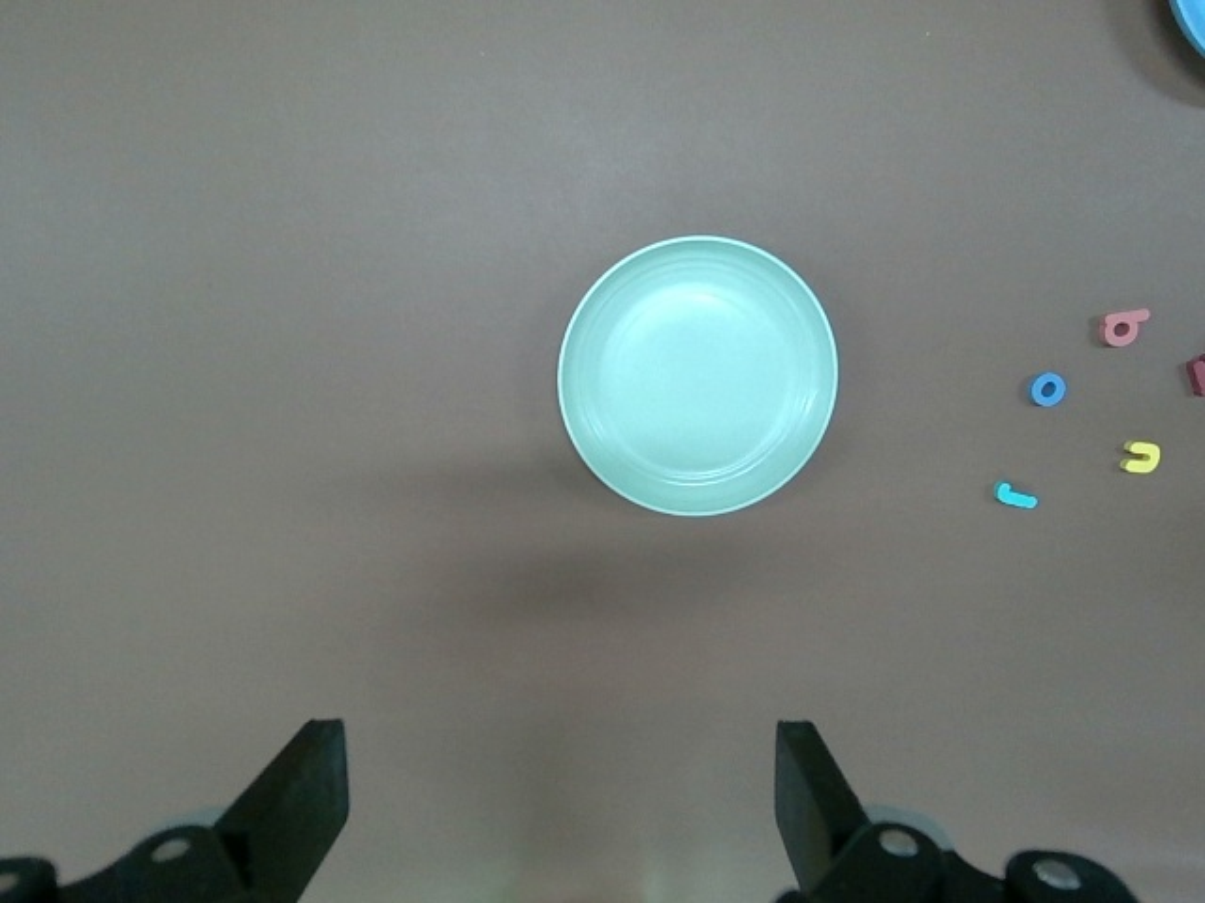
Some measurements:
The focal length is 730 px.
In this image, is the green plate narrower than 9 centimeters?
No

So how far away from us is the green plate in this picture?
53.6 centimeters

